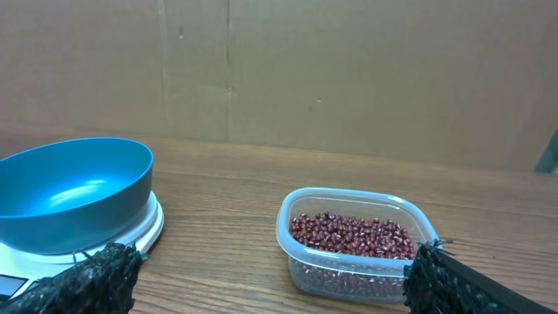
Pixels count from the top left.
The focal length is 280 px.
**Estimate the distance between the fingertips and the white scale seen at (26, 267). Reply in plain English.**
322 mm from the fingertips.

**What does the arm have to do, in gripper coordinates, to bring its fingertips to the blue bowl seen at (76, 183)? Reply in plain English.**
It's 266 mm to the left, 116 mm down and 247 mm forward in the gripper's frame.

